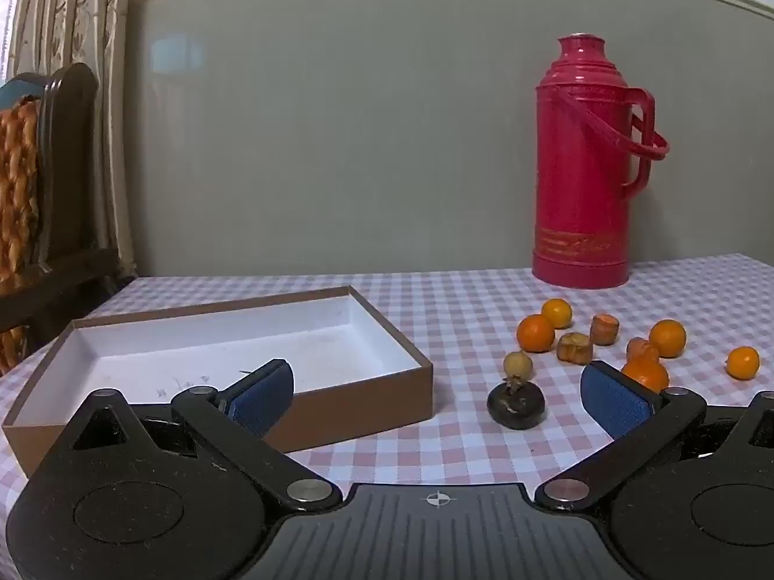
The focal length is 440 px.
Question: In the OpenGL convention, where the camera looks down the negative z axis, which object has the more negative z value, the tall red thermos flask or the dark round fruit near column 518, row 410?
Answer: the tall red thermos flask

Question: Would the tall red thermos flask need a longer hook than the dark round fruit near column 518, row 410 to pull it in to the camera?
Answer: yes

